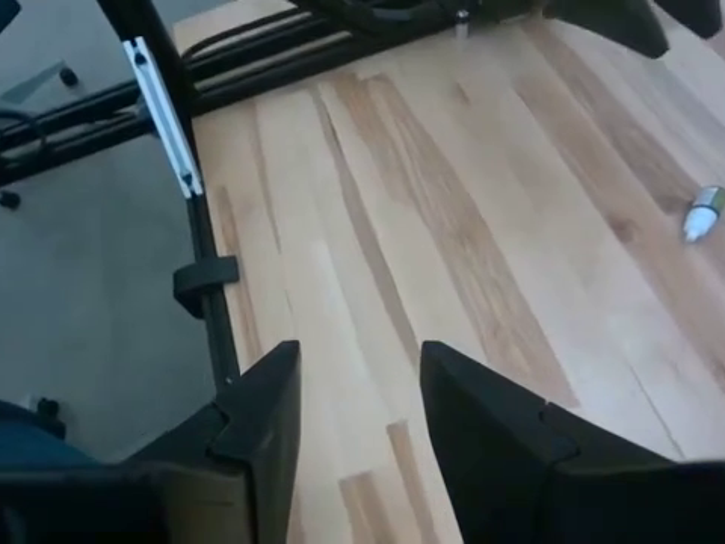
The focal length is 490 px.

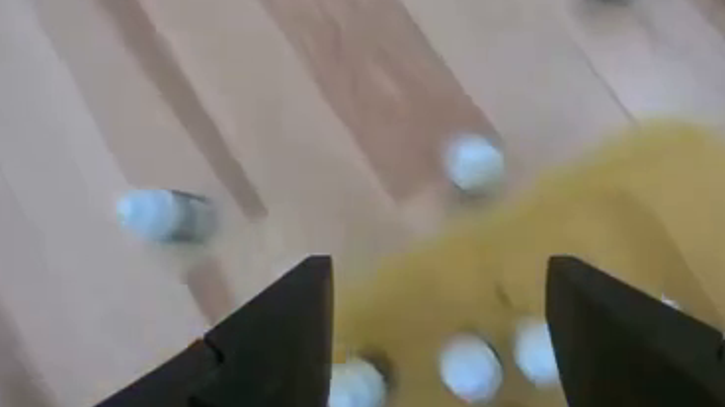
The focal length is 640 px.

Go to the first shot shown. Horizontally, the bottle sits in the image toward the right.
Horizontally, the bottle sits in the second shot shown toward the left.
